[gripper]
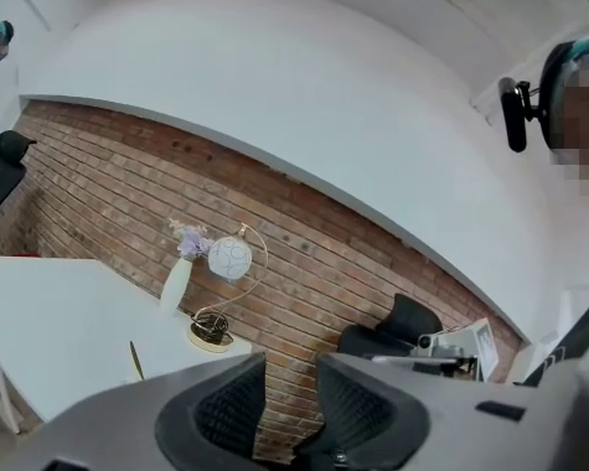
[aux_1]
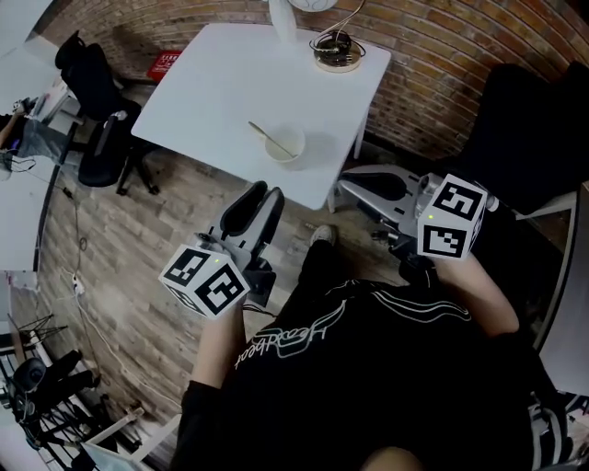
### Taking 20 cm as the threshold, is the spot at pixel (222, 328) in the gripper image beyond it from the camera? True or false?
True

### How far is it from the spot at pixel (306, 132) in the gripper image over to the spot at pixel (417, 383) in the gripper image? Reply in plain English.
Looks like 79.2 cm.

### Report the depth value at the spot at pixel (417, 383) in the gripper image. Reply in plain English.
Roughly 5.3 cm.

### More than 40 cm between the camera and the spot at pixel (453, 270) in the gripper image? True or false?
True

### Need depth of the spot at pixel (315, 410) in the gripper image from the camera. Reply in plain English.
The spot at pixel (315, 410) in the gripper image sits about 66.1 cm away.

